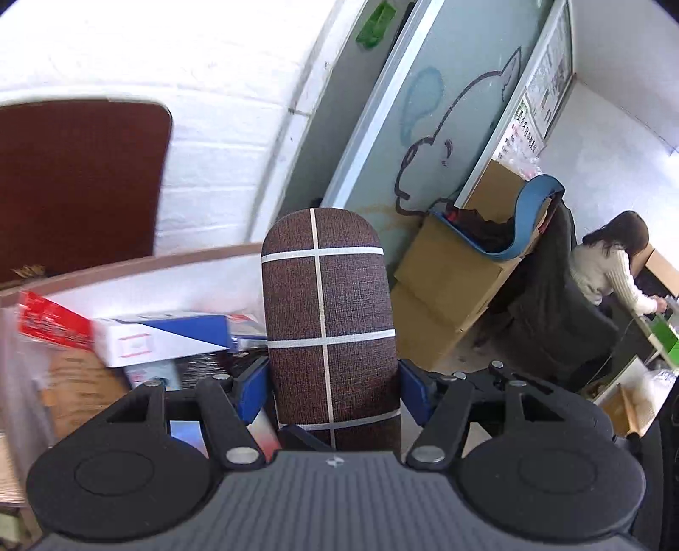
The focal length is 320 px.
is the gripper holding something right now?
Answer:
yep, it looks like it is
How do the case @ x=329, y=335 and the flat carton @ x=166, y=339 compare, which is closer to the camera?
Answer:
The case
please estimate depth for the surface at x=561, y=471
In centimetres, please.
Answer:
4.4 centimeters
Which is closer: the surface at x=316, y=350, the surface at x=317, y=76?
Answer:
The surface at x=316, y=350
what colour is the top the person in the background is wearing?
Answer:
it's a cream or off-white colour.
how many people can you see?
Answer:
there's one person in view.
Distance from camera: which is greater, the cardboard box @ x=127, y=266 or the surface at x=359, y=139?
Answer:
The surface at x=359, y=139
